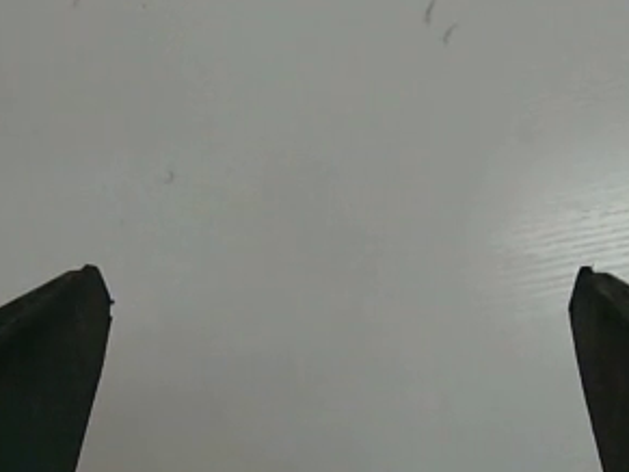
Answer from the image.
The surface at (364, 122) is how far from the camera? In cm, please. 45.7 cm.
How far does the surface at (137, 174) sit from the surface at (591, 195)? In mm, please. 245 mm.
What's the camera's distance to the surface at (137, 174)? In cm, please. 46.8 cm.
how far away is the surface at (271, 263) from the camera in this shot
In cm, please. 45.7 cm.
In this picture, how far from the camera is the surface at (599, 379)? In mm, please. 133 mm.
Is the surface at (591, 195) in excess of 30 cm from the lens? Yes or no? Yes.
